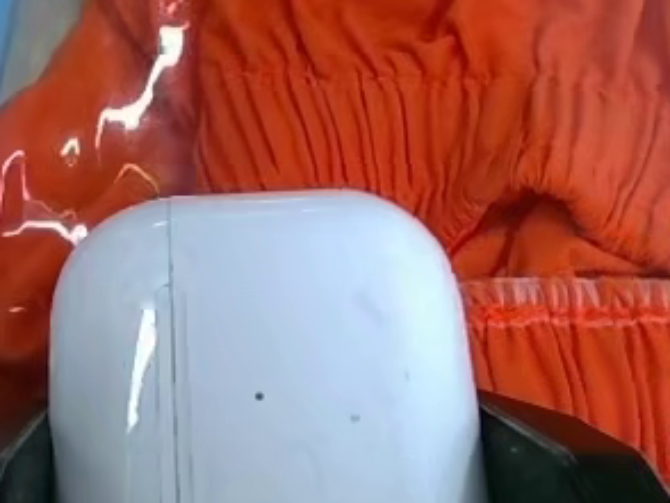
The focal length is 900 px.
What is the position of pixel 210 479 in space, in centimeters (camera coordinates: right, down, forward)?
(-1.1, 2.1, 8.1)

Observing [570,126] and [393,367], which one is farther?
[570,126]

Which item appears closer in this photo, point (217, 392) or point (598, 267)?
point (217, 392)

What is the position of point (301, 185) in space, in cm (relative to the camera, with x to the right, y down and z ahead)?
(-0.4, -0.8, 11.5)

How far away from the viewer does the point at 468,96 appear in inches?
4.82

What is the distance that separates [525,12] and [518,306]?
0.133 feet

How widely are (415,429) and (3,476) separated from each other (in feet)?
0.128

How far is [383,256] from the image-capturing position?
0.302 ft

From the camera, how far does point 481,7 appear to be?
12.7cm

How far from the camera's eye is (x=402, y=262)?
93 millimetres

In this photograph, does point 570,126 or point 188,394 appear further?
point 570,126

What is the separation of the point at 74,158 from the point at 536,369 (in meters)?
0.063

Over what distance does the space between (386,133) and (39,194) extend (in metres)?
0.044

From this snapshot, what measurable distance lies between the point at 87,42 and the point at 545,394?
2.91 inches

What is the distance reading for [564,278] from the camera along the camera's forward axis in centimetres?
11.8

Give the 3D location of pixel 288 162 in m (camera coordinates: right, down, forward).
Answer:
(-0.006, -0.011, 0.116)

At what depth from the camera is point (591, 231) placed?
121 mm

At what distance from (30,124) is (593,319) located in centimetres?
7.4

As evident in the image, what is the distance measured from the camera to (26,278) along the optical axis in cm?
10.3

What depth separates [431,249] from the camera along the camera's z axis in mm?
97

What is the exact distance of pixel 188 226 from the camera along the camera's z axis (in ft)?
0.294
